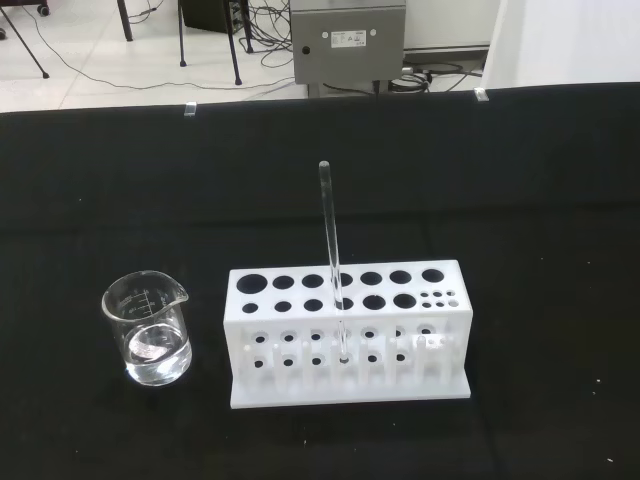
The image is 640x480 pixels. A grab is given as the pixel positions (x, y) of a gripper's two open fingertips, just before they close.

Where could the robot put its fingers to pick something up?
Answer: [[305, 191], [347, 191]]

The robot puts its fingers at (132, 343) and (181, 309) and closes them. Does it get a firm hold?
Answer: No

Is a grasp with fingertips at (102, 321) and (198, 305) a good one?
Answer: Yes

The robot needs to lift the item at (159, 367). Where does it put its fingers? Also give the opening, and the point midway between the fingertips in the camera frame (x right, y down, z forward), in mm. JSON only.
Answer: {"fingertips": [[101, 330], [195, 299]], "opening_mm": 90, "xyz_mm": [-166, 71, 589]}

